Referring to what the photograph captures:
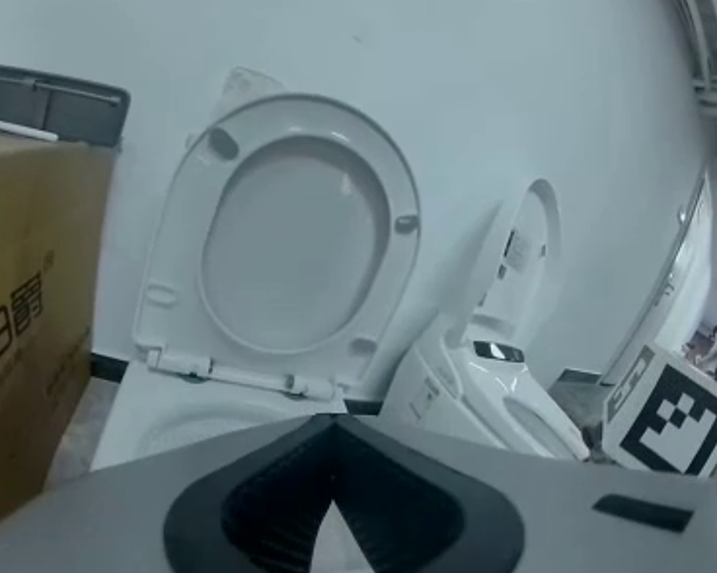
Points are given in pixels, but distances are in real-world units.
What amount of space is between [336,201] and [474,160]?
22.49 inches

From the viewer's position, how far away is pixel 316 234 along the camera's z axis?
39.1 centimetres

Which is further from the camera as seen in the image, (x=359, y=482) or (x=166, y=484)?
(x=359, y=482)

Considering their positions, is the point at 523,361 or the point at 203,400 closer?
the point at 203,400

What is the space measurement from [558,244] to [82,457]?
1.476 m

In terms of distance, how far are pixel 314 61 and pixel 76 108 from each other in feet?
1.529

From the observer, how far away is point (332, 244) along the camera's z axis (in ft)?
1.325

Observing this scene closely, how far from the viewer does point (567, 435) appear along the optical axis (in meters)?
0.712

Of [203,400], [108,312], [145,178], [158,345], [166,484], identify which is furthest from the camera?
[108,312]

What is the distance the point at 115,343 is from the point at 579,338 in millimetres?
2115

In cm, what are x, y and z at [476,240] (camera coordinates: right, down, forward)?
(36.7, -13.9, 88.2)

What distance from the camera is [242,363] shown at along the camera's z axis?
1.348 feet

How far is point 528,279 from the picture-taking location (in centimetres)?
91.9

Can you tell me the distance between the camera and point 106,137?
13.00 inches

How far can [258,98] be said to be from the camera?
0.296 meters

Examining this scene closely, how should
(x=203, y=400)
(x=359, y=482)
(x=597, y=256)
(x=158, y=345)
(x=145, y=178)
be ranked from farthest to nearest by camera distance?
(x=597, y=256), (x=145, y=178), (x=203, y=400), (x=158, y=345), (x=359, y=482)

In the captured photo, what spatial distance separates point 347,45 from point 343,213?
1.476 feet

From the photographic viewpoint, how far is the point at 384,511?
8.0cm

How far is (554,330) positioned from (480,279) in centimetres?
91.8

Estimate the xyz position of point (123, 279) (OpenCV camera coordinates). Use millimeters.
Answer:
(-553, -10, 572)

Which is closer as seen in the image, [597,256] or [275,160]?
[275,160]

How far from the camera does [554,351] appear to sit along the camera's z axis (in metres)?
1.444

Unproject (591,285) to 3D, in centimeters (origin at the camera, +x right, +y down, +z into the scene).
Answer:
(119.0, 0.9, 131.7)
